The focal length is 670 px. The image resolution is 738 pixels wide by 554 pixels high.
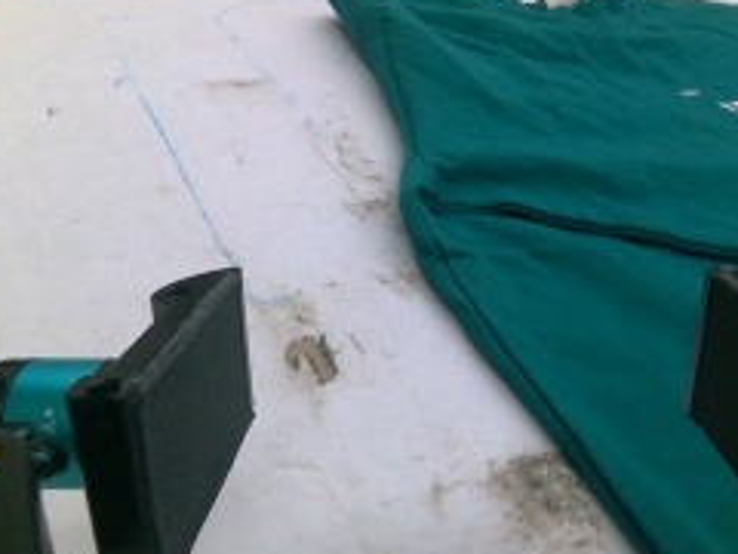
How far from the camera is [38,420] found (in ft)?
0.261

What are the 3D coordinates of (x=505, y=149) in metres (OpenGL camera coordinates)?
(0.049, 0.045, -0.235)

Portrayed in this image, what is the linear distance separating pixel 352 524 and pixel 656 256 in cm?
13.3

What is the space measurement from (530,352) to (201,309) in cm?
10.1

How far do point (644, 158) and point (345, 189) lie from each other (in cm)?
11.2

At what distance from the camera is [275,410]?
153 mm

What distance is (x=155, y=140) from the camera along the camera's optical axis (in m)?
0.240

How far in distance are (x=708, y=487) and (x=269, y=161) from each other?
0.169 m

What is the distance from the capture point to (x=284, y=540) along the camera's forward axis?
129mm

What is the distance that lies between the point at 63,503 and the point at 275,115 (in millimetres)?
180

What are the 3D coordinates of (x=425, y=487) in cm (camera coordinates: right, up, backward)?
(1.2, -4.5, -14.0)

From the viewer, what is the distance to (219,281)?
0.324ft

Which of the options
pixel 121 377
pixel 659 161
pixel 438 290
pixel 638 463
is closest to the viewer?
pixel 121 377

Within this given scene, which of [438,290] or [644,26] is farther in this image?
[644,26]

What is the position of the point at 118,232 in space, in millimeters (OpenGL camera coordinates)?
(-72, 13, -199)

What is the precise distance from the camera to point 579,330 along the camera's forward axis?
17.9 centimetres

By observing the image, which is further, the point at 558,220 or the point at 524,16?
the point at 524,16

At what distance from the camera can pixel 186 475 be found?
0.268ft

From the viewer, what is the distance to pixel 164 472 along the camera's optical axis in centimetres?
7.6

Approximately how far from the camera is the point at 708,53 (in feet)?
1.196

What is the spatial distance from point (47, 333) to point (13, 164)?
82mm

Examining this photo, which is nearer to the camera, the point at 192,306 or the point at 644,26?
the point at 192,306

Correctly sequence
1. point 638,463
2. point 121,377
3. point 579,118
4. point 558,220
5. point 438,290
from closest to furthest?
point 121,377
point 638,463
point 438,290
point 558,220
point 579,118
